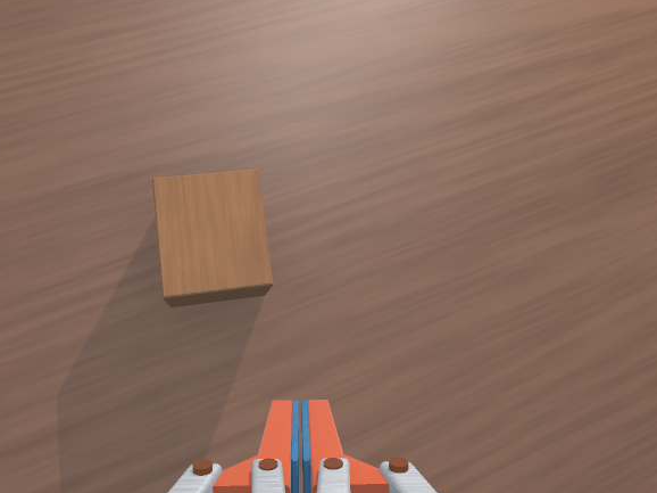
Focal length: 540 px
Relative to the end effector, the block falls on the left.
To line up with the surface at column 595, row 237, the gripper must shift right.
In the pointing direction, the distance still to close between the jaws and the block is 0.072 metres.
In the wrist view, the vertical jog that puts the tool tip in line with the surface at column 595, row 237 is 0.045 metres up.
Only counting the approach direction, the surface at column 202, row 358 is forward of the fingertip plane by 0.096 metres.
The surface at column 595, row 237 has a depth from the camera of 0.313 metres.
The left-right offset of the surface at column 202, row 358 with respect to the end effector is 0.048 metres to the left.
